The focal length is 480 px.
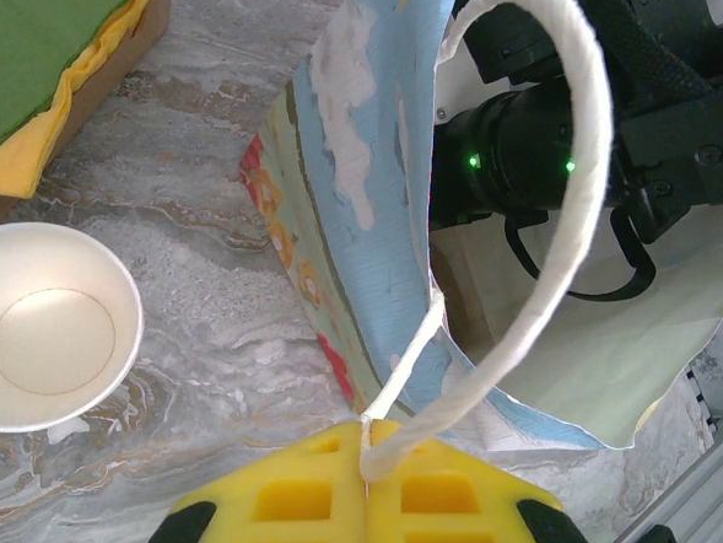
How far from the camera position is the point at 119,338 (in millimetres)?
284

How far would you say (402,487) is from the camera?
0.069 metres

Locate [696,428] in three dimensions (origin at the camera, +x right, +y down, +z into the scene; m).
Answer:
(0.378, 0.176, 0.542)

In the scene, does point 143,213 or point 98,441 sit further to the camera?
point 143,213

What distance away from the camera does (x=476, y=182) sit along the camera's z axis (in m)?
0.221

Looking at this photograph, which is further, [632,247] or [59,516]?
[59,516]

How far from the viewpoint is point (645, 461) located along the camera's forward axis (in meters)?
0.495

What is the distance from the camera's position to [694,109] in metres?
0.130

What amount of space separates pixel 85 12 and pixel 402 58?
23.9 centimetres

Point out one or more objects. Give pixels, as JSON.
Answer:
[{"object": "bag handle", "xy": [577, 195]}]

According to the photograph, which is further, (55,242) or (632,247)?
(55,242)

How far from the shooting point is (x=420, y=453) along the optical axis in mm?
76

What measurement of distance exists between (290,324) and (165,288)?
92mm

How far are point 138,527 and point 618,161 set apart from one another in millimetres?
323

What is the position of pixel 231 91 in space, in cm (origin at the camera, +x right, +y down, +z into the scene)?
(-10.4, -14.4, 38.3)

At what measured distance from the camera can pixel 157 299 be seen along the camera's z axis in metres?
0.324

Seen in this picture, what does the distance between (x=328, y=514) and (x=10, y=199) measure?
0.308m

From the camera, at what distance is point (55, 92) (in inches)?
10.37
